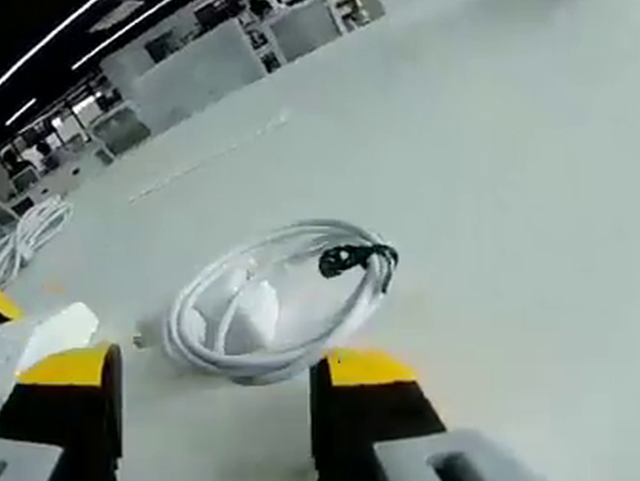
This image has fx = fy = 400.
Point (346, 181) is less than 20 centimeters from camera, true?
No
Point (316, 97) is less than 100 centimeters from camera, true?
Yes
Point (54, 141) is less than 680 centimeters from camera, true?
Yes
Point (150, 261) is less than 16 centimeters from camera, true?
No
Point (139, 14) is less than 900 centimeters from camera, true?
Yes
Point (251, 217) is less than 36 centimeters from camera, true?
Yes
